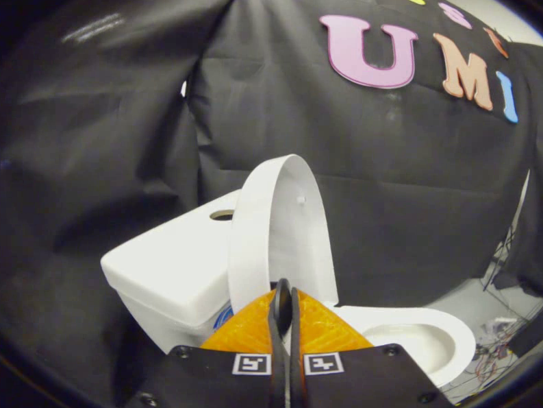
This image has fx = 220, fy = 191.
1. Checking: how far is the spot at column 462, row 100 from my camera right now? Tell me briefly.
Roughly 0.454 metres from the viewpoint.
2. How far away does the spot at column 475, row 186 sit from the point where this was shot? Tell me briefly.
Roughly 0.552 metres.
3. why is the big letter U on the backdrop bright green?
The U isn't green, it's a pinkish purple.
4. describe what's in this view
A gripper with orange fingers is in front of a white toilet with its lid raised, against a black sheet with colorful letters on it.
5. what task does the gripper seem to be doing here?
moving a toilet lid or seat
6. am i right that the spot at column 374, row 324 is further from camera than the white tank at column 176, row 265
yes
